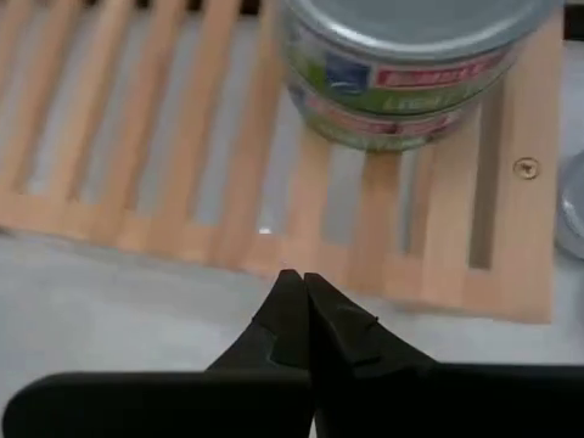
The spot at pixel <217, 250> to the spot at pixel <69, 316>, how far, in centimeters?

23.9 cm

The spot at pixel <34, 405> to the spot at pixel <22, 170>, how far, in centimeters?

17.7 cm

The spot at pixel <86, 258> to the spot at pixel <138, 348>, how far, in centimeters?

9.3 cm

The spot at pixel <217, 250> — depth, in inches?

6.2 in

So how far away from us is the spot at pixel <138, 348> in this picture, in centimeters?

31.2 cm

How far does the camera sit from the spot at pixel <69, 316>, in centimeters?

32.1 cm

